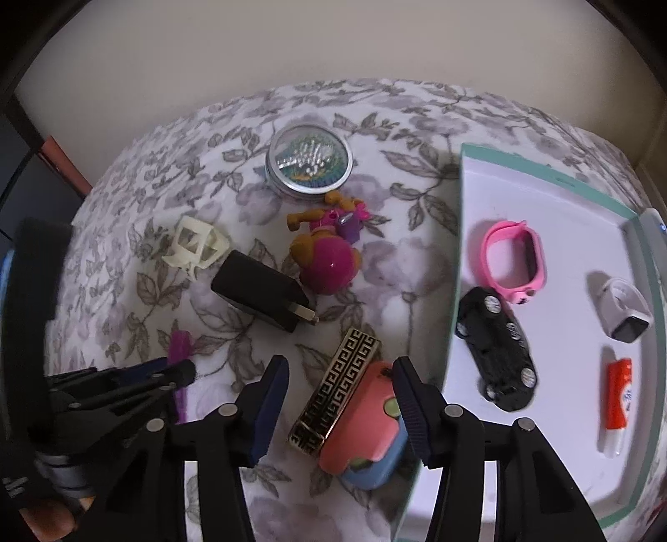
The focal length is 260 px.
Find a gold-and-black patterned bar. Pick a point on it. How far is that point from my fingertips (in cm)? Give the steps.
Where the fingertips would meet: pixel (340, 364), depth ~ 12.9 cm
Gold-and-black patterned bar: pixel (338, 394), depth ~ 13.5 cm
Ahead = object depth - fingertip depth = 13.5 - 12.9 = 0.6 cm
Right of the fingertips ~ -0.1 cm
Down from the fingertips ~ 1.9 cm
Total distance = sqrt(ahead**2 + right**2 + down**2) = sqrt(0.6**2 + (-0.1)**2 + 1.9**2) = 2.0 cm
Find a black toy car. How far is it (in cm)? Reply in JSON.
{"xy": [496, 350], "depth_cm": 11.6}
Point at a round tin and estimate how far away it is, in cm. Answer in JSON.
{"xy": [309, 164], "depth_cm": 18.2}
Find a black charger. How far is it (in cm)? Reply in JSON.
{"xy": [261, 295], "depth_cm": 14.1}
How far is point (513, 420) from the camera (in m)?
0.117
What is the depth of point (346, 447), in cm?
11.8
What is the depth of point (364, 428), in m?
0.120
